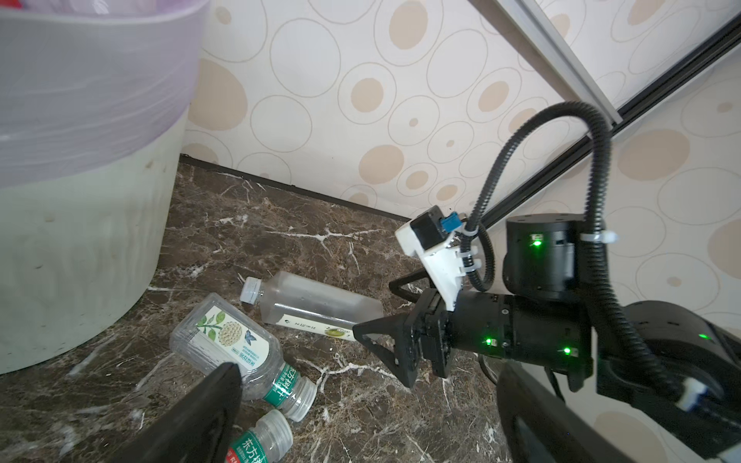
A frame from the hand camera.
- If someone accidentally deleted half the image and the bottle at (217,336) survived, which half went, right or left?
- right
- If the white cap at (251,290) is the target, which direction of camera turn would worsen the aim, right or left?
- right
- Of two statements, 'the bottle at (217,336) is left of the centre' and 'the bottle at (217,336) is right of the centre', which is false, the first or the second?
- the second
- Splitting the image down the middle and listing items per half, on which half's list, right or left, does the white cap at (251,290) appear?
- left
